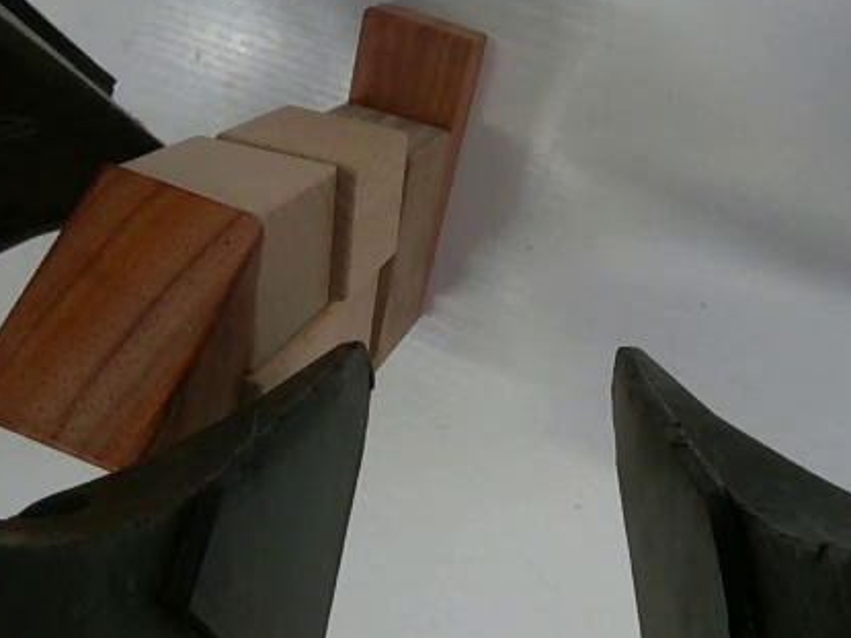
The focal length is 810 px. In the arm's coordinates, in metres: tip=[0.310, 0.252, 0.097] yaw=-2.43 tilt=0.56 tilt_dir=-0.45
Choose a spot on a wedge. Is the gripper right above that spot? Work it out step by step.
Wedge: pixel (113, 310)
Spot straight below the gripper: (576, 223)
Gap right in the picture ≈ -0.048 m
Gap up in the picture ≈ 0.022 m, ignoring height (the point only appears below the landing spot because of the viewpoint)
Picture right, in the arm's axes = (cos(yaw), sin(yaw)) = (cos(-2.43), sin(-2.43)) = (-0.757, -0.653)
Picture up, in the arm's axes = (-sin(yaw), cos(yaw)) = (0.653, -0.757)
Move = gap right × picture right + gap up × picture up = -0.048 × (-0.757, -0.653) + 0.022 × (0.653, -0.757) = (0.051, 0.015) m
Goal = tip + move = (0.310, 0.252) + (0.051, 0.015) = (0.361, 0.267) m
Length of the move = √(0.051² + 0.015²) = 0.053 m
Lined up (within 0.02 m)? 0.053 ≥ 0.02, so no
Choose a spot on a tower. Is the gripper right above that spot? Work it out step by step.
Tower: pixel (286, 238)
Spot straight below the gripper: (576, 223)
Gap right in the picture ≈ -0.033 m
Gap up in the picture ≈ 0.026 m
Picture right, in the arm's axes = (cos(yaw), sin(yaw)) = (cos(-2.43), sin(-2.43)) = (-0.757, -0.653)
Picture up, in the arm's axes = (-sin(yaw), cos(yaw)) = (0.653, -0.757)
Move = gap right × picture right + gap up × picture up = -0.033 × (-0.757, -0.653) + 0.026 × (0.653, -0.757) = (0.042, 0.002) m
Goal = tip + move = (0.310, 0.252) + (0.042, 0.002) = (0.352, 0.254) m
Length of the move = √(0.042² + 0.002²) = 0.042 m
Lined up (within 0.02 m)? 0.042 ≥ 0.02, so no
